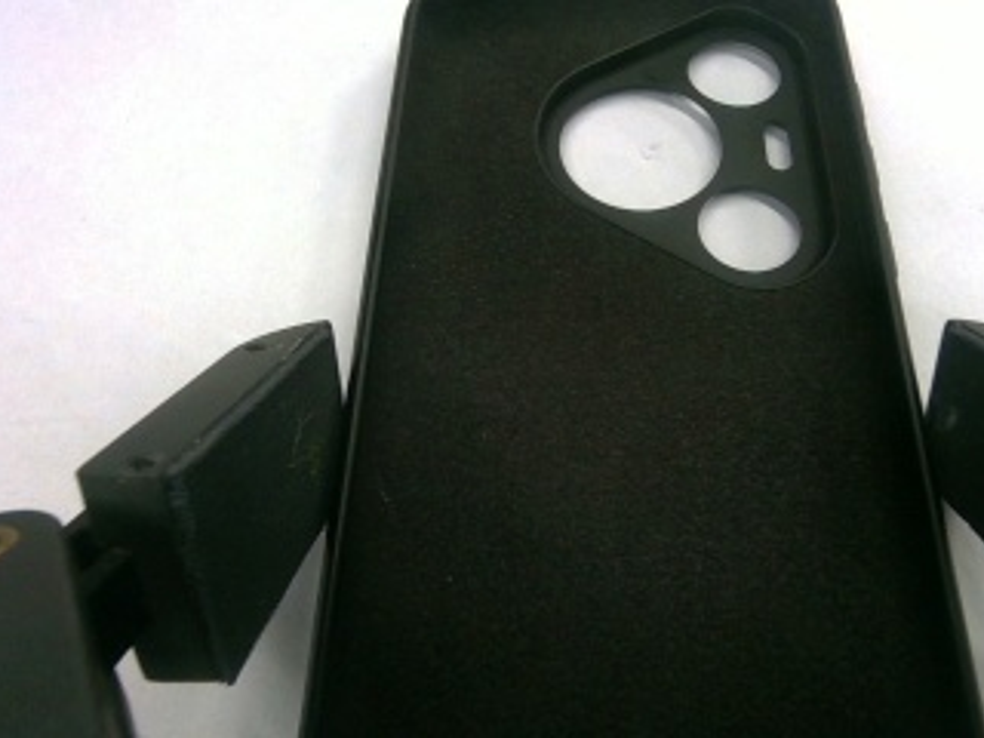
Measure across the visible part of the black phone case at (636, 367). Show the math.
True size: about 7.7 cm
Opposite edges: (358, 367), (908, 367)
Size in the image = 908 - 358 = 550 px
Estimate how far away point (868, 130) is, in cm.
12.5
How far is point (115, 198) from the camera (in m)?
0.12
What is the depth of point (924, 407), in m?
0.09
